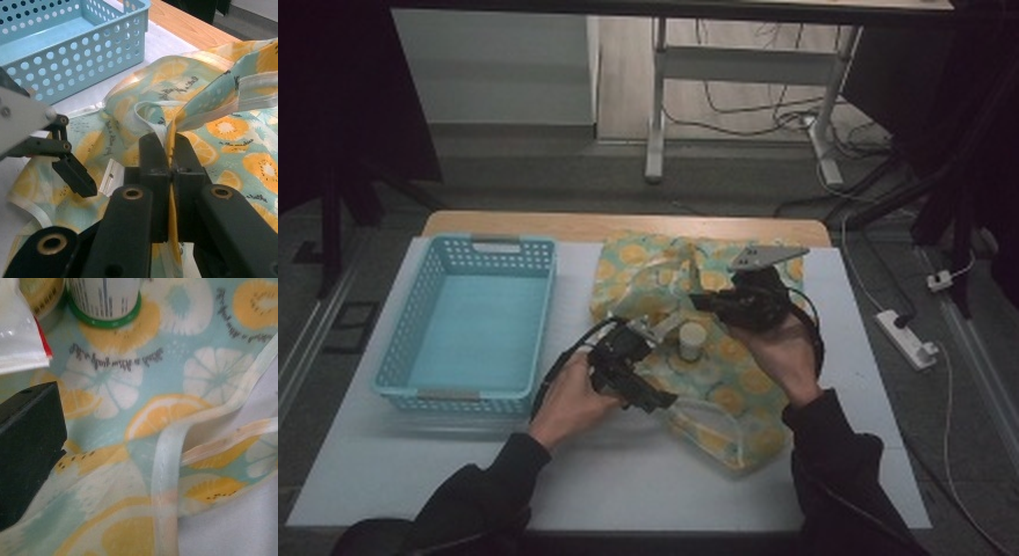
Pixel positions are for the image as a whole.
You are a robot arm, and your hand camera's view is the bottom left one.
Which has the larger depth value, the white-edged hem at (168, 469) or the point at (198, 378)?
the point at (198, 378)

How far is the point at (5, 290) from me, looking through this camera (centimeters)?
8.9cm

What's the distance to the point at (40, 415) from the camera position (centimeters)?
7.5cm

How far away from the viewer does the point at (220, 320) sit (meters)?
0.145m

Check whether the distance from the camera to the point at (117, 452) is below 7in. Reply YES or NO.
YES

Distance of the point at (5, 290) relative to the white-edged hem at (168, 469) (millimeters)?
89mm

